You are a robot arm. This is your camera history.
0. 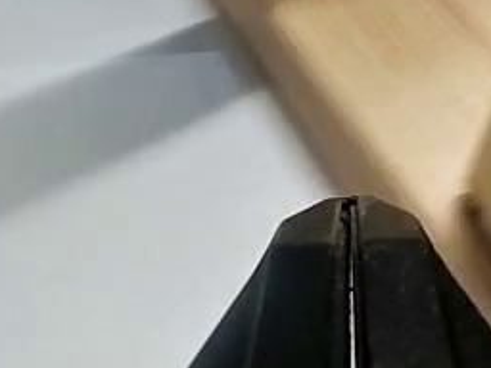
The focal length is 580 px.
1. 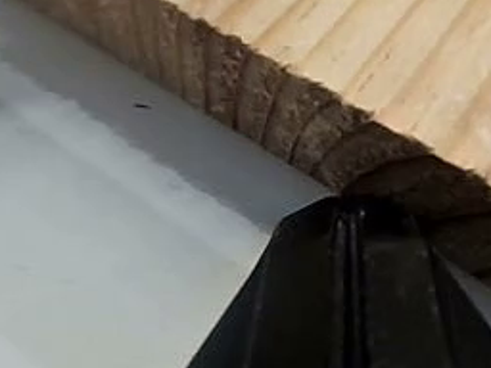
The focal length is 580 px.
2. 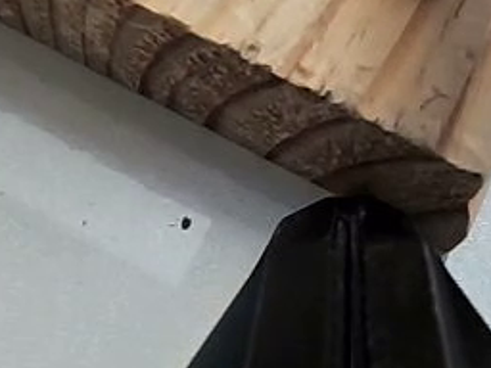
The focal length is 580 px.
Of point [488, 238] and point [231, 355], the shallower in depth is point [231, 355].
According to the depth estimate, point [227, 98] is 9.2 cm from the camera.
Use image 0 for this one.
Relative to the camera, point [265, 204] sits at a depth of 16.5 cm.
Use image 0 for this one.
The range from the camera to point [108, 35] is 21.4 cm.
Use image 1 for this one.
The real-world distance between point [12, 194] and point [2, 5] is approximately 4.9 cm.
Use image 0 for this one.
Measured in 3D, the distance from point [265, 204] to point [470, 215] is 5.7 cm.
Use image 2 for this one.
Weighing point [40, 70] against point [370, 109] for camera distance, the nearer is point [370, 109].
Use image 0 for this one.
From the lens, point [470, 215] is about 13.8 cm away.
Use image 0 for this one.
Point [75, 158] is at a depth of 17.7 cm.
